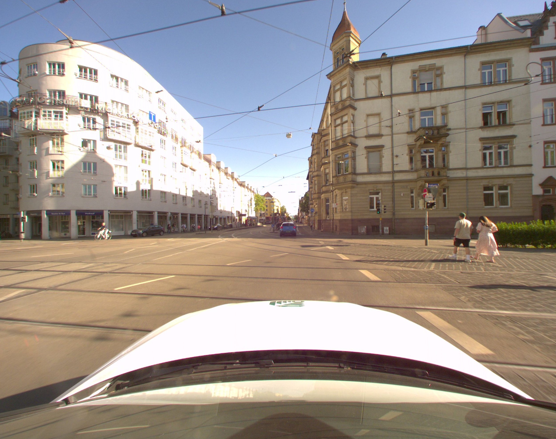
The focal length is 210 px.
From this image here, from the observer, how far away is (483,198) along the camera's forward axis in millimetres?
19863

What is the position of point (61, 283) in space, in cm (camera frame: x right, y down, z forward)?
(-665, 194, 681)

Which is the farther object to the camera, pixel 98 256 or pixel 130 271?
pixel 98 256

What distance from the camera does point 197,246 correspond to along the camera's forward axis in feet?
49.5

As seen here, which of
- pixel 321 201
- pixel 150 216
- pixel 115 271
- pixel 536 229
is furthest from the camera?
pixel 150 216

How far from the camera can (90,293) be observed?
5701mm

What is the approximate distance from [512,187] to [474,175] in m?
3.43

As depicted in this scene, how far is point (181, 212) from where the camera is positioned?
42.2 m

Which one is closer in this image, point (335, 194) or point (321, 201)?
point (335, 194)

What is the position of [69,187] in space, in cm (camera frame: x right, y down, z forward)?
(-2485, -371, 2635)

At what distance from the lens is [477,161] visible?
19928 mm

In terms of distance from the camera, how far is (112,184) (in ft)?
92.7

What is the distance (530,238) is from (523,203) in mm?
12965

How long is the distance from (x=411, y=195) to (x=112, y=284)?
97.1ft

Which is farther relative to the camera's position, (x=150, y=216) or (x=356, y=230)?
(x=150, y=216)

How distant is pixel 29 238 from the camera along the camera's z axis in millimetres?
27137

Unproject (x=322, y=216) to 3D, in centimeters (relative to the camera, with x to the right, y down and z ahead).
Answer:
(660, -48, 3131)

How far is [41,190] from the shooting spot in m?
26.1

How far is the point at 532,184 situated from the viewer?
19.0 meters

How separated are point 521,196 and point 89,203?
152 feet

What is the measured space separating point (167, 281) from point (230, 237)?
1536 centimetres

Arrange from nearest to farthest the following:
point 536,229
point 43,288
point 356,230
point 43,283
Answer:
point 43,288 < point 43,283 < point 536,229 < point 356,230

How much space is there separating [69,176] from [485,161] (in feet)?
148
